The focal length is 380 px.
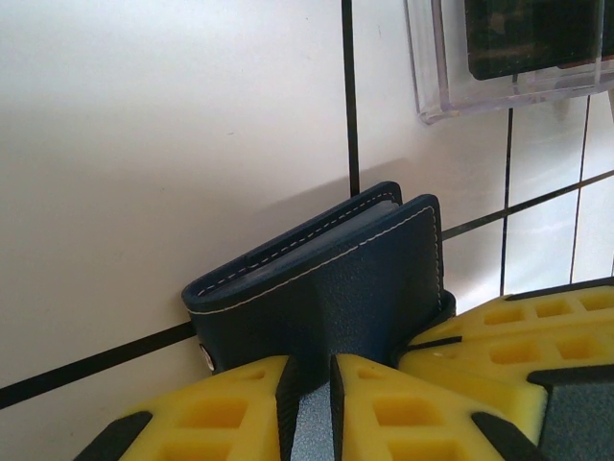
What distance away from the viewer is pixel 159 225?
0.265 ft

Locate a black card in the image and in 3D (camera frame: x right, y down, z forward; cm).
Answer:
[532,38], at (7.1, -6.1, 11.7)

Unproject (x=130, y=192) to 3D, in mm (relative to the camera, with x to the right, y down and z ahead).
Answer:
(-35, -8, 76)

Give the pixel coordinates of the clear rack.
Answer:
(499, 91)

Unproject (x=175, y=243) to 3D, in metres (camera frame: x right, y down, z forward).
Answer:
(-0.029, 0.002, 0.083)

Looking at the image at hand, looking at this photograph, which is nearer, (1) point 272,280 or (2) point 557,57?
(1) point 272,280

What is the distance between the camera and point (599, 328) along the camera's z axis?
8.6cm

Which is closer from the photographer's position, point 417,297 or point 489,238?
point 417,297

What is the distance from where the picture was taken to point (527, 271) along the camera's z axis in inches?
8.09

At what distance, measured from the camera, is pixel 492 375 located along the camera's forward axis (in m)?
0.081

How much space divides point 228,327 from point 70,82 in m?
0.056

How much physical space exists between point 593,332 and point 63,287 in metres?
0.112

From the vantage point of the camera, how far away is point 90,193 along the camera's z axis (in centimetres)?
7.2

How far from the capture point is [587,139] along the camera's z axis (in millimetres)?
235

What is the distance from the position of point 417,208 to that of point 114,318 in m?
0.081

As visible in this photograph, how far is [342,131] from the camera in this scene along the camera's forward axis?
4.28 inches

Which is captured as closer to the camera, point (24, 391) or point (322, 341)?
point (24, 391)

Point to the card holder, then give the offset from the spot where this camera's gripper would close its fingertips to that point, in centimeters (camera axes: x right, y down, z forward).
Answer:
(336, 279), offset (0.6, -2.3, 0.0)

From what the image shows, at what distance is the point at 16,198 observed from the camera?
6.5 centimetres

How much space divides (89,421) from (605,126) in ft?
1.053
